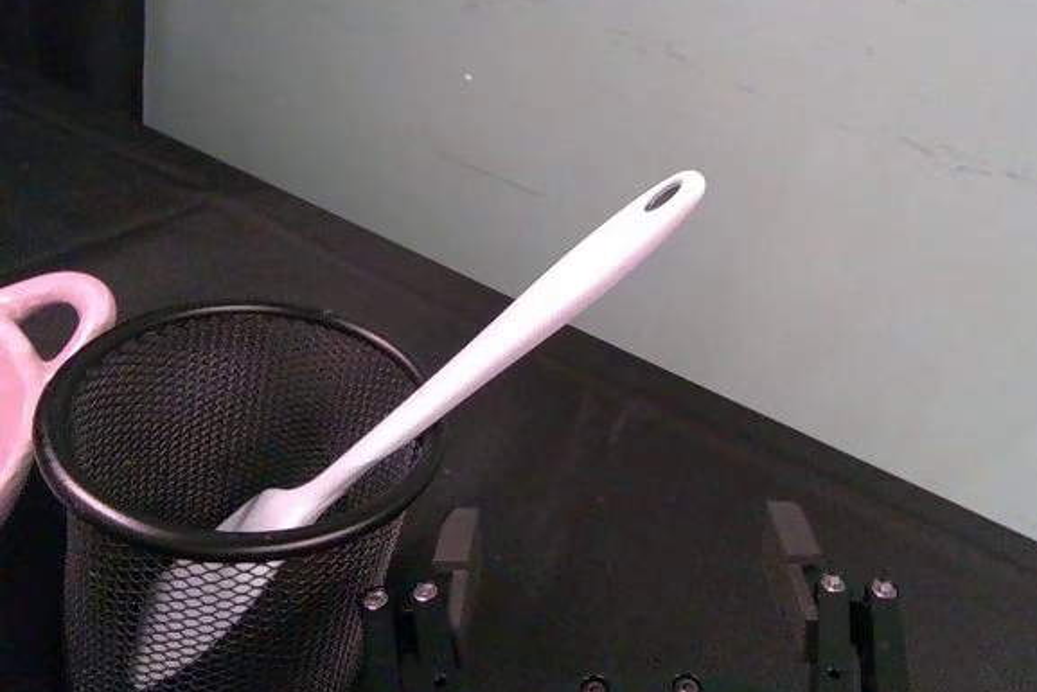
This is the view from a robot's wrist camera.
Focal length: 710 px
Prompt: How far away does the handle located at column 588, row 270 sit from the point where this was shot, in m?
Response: About 0.168 meters from the camera.

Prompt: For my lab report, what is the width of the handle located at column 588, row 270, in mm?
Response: Around 11 millimeters across.

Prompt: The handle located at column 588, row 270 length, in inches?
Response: It comes to about 5.2 inches.

